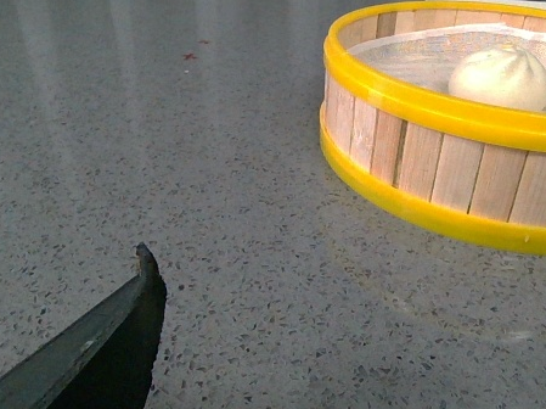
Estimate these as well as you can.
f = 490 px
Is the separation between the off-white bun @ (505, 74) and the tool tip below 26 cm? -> yes
